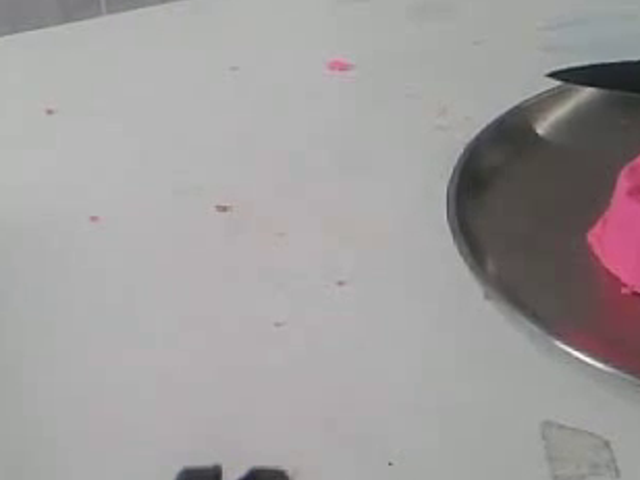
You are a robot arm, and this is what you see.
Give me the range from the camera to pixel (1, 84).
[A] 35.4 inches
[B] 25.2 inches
[B]
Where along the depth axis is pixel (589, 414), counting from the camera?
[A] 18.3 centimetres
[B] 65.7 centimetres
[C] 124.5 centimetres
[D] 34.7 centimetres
[D]
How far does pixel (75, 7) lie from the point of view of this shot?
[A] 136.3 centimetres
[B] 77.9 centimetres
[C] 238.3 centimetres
[B]
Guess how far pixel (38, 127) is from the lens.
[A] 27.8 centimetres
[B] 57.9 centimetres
[B]
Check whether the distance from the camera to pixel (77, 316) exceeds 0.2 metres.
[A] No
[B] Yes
[B]
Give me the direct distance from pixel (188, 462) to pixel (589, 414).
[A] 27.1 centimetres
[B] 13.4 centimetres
[B]
